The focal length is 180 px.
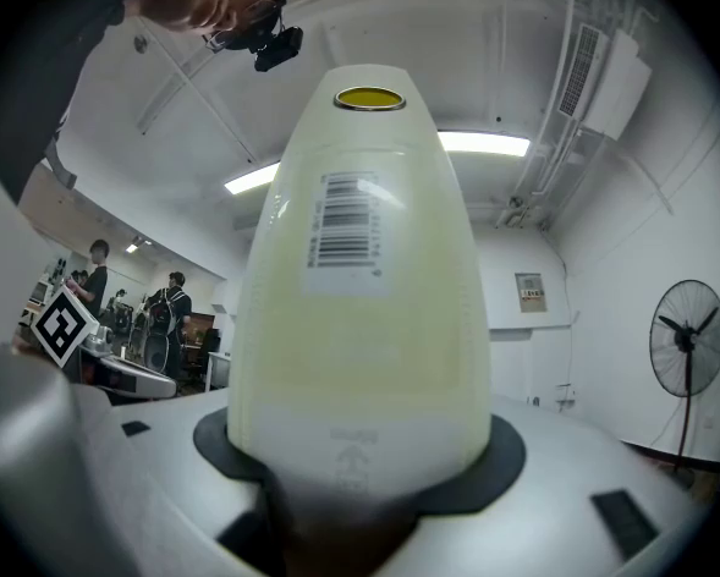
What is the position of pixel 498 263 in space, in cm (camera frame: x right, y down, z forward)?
(189.6, -34.1, 220.4)

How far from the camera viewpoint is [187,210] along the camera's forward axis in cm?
212.8

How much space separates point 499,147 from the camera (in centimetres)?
117.0

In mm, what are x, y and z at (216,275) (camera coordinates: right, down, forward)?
(-2659, -240, 2895)

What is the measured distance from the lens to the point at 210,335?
281.3cm

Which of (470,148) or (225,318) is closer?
(470,148)

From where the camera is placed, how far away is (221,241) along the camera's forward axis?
9.546ft

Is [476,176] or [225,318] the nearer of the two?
[476,176]

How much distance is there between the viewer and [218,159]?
182.2 centimetres

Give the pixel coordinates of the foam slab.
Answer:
(360, 295)

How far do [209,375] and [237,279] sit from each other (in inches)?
75.97

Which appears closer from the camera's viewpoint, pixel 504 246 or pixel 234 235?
pixel 504 246

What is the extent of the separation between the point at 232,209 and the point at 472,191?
12.995 ft

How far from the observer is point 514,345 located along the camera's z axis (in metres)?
1.905

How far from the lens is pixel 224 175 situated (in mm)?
2086

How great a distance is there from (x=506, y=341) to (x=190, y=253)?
4.748 meters

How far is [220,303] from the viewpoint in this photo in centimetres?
299.3

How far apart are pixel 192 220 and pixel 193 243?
386 mm
